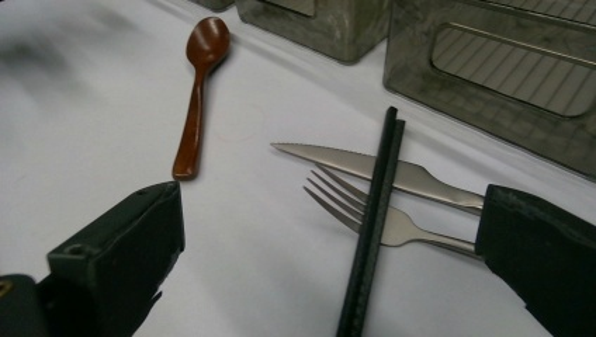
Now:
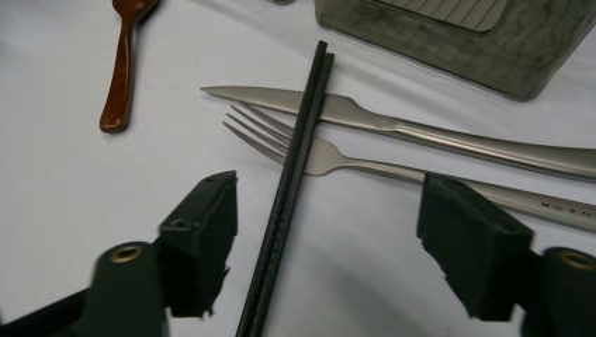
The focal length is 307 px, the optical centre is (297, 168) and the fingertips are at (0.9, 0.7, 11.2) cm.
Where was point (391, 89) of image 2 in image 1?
[463, 160]
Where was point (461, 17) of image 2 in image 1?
[546, 99]
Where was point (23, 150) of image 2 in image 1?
[96, 191]
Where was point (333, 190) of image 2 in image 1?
[410, 264]
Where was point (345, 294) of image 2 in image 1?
out of view
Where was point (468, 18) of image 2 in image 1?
[554, 101]
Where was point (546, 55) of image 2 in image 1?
out of view
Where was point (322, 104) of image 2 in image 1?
[395, 171]
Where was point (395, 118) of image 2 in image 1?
[472, 193]
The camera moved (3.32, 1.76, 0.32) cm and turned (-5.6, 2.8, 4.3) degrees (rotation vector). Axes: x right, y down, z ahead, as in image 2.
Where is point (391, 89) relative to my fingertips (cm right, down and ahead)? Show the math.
In image 1: (463, 160)
Lens distortion: small
Without the rotation = (463, 160) rotated by (5.6, -2.8, -4.3) degrees = (443, 119)
Parallax in x = 443 - 391 = 52 px
Pixels from centre = 443 - 297 = 146 px
Depth = (focal length * move right - pixels from centre * move ahead) / parallax = (307 * 3.32 - 146 * 0.32) / 52 = (1019.24 - 46.72) / 52 = 972.52 / 52 = 18.7 cm
Right of the camera = (x - centre x) * depth / focal length = (391 - 297) * 18.7 / 307 = 5.7 cm
Down from the camera = (y - centre y) * depth / focal length = (89 - 168) * 18.7 / 307 = -4.8 cm
Offset = (right, down, depth) - fingertips = (5.7, -4.8, 18.7) - (0.9, 0.7, 11.2) = (4.8, -5.5, 7.5) cm
Between the fingers? no
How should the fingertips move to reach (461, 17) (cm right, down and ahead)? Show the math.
In image 1: (546, 99)
Lens distortion: small
Without the rotation = (546, 99) rotated by (5.6, -2.8, -4.3) degrees = (522, 52)
Parallax in x = 522 - 461 = 61 px
Pixels from centre = 522 - 297 = 225 px
Depth = (focal length * move right - pixels from centre * move ahead) / parallax = (307 * 3.32 - 225 * 0.32) / 61 = (1019.24 - 72) / 61 = 947.24 / 61 = 15.5 cm
Right of the camera = (x - centre x) * depth / focal length = (461 - 297) * 15.5 / 307 = 8.3 cm
Down from the camera = (y - centre y) * depth / focal length = (17 - 168) * 15.5 / 307 = -7.6 cm
Offset = (right, down, depth) - fingertips = (8.3, -7.6, 15.5) - (0.9, 0.7, 11.2) = (7.4, -8.3, 4.3) cm
Between the fingers? no
